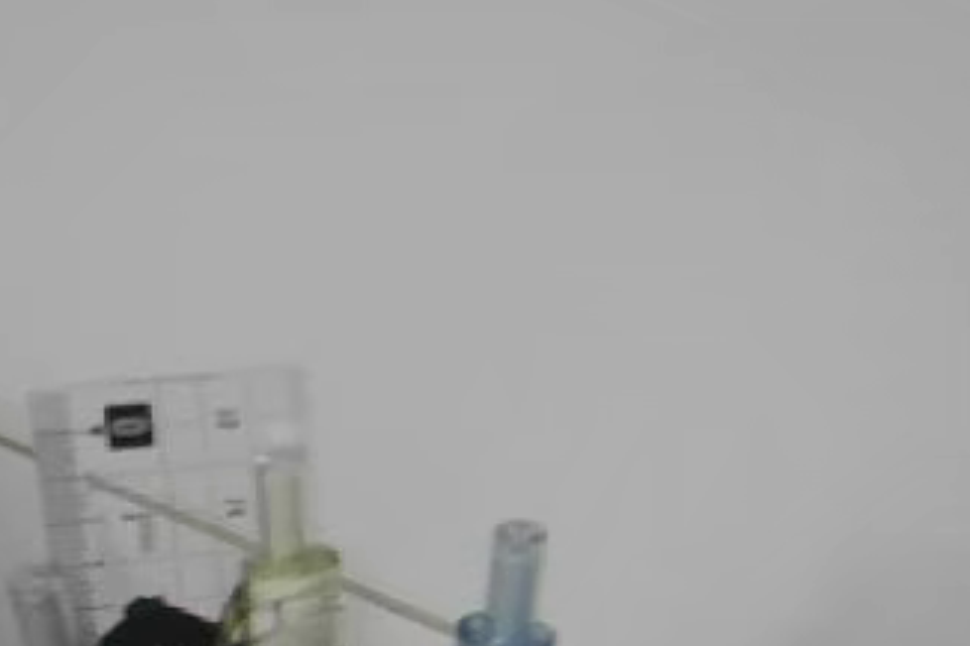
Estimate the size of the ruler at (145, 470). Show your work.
True span ≈ 2.5 cm
Edge pixels: (132, 382), (164, 597)
Apparent span = √((164 − 132)² + (597 − 382)²) = 217 px
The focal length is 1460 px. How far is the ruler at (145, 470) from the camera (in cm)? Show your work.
Distance = focal length × true span ÷ apparent span = 1460 × 2.5 ÷ 217 = 16.8 cm
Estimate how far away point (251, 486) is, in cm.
16.3
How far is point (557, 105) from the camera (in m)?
0.467
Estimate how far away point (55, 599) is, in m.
0.156
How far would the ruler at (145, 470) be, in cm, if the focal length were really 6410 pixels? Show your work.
Distance = focal length × true span ÷ apparent span = 6410 × 2.5 ÷ 217 = 73.8 cm
